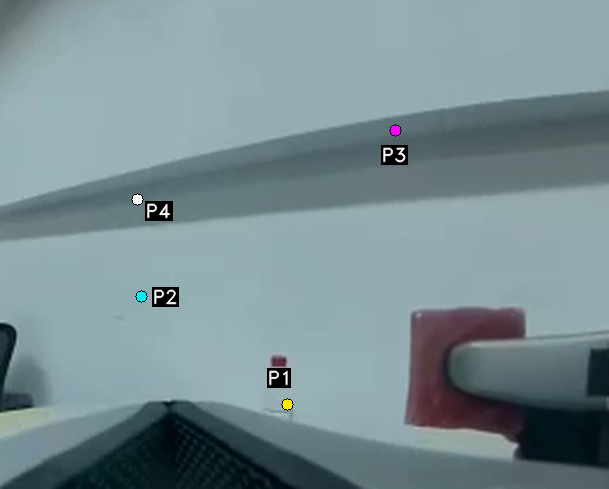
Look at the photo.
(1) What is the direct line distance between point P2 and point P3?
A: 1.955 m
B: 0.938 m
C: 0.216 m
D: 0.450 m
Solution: B
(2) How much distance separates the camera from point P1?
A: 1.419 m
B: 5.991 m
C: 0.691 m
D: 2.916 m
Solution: C
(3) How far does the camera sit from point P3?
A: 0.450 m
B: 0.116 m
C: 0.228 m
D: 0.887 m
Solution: D
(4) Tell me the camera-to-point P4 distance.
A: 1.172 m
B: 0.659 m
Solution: A
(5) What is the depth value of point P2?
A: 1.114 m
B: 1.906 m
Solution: A
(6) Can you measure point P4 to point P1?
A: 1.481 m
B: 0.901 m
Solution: B
